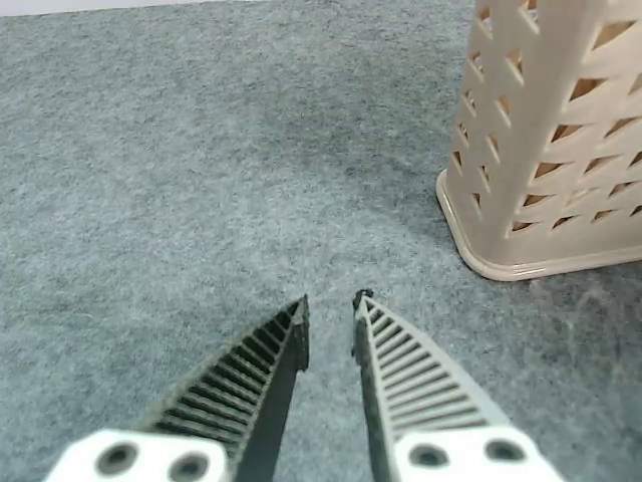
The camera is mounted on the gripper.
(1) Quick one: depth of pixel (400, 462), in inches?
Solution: roughly 3 in
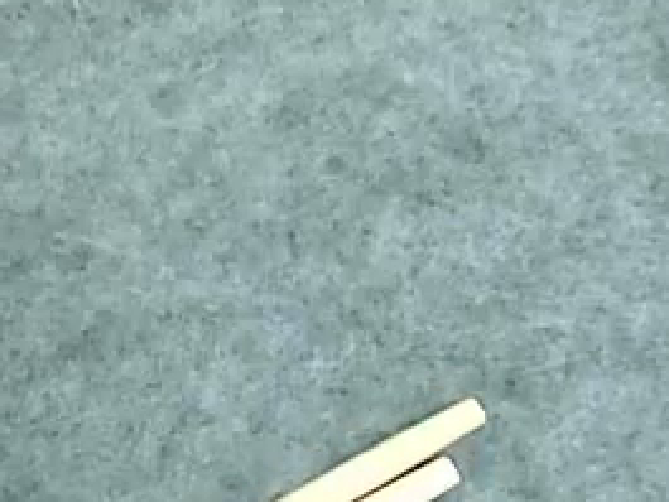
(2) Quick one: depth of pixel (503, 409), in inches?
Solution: roughly 7 in
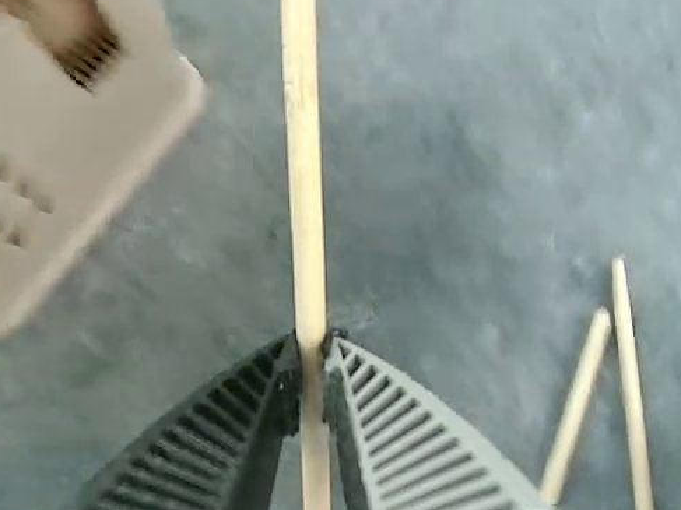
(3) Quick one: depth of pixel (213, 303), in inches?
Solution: roughly 10 in
